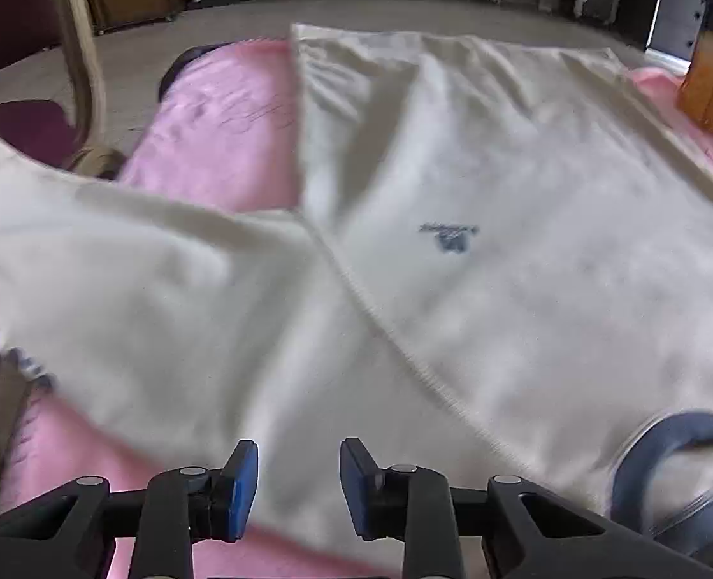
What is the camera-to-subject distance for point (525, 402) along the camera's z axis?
18.7 centimetres

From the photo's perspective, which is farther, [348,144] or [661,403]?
[348,144]

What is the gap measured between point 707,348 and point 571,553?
21.8cm

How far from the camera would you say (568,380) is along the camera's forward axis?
0.19m

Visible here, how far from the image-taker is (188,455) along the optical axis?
166 millimetres

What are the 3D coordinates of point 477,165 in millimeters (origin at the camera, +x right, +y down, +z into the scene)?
(80, -82, 299)

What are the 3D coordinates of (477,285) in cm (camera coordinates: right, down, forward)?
(5.9, -0.3, 22.7)

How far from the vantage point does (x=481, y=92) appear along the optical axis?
38.0 cm

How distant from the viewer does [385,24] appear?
5.235ft

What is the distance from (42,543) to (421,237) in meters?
0.22

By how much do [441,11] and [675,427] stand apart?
2.02m

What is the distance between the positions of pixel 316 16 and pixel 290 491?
188.5 centimetres

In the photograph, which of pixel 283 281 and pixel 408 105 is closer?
pixel 283 281

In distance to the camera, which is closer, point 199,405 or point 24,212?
point 199,405

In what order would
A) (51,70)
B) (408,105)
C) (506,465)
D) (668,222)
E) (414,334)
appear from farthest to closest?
(51,70) → (408,105) → (668,222) → (414,334) → (506,465)

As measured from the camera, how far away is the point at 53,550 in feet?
0.18

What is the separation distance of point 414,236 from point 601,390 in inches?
4.78

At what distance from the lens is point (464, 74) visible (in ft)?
1.32

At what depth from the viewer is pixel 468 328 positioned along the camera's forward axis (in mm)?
210

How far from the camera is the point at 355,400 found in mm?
184

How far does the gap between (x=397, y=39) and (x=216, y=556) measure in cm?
47.1

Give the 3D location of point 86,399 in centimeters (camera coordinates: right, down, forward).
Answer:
(-11.8, 4.7, 18.1)

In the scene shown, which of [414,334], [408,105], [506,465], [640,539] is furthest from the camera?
[408,105]
